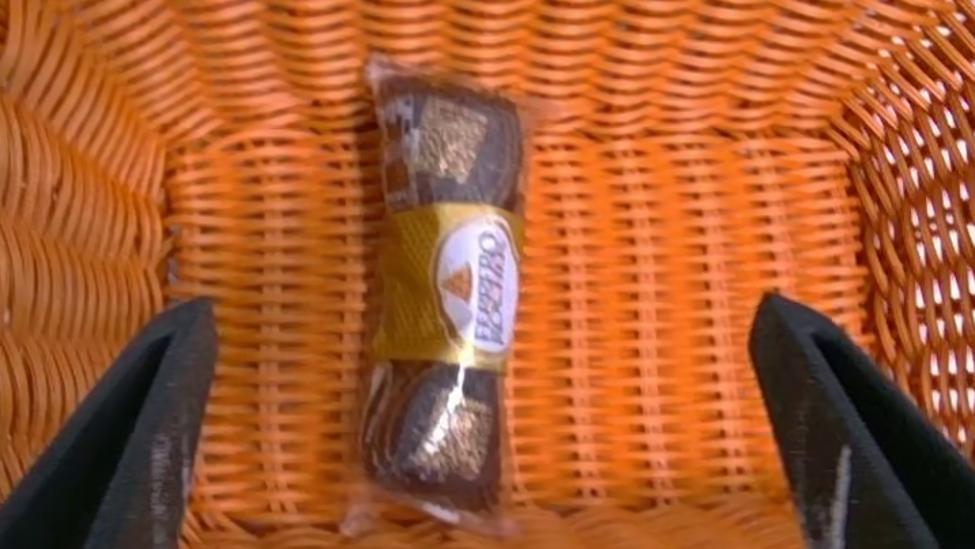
Prompt: Is the pale oval label broader than 54 mm?
Response: no

Prompt: Measured against the orange basket located at (835, 48), does the food packet sit left or right in the frame?
Response: left

Prompt: Which way does the pale oval label have to go in the picture to reach the food packet? Up or down?
Response: up

Prompt: which way does the orange basket located at (835, 48) need to move to get to the pale oval label? left or right?
Response: left

